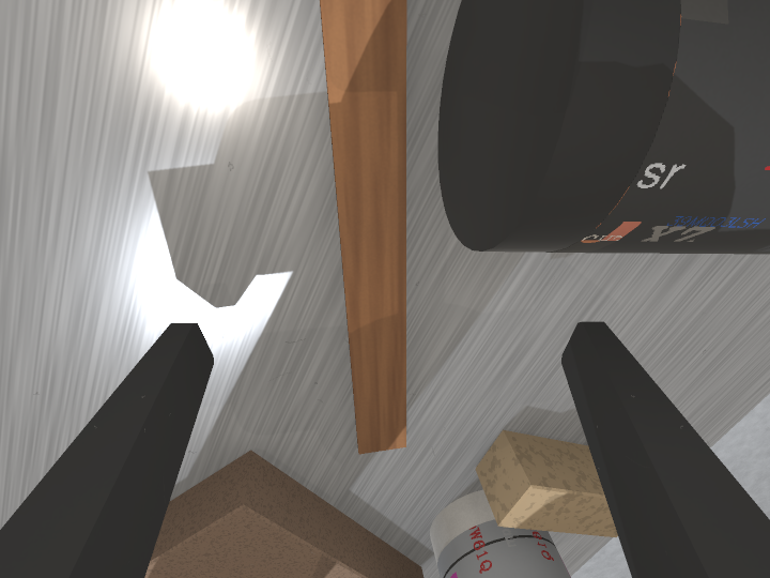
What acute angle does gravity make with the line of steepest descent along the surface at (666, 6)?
58°
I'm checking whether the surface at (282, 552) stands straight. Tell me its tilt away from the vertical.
90°
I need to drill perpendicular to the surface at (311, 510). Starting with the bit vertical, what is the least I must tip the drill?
90°
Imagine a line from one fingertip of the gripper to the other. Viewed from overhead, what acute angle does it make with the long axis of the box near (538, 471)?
23°
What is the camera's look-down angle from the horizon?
59°
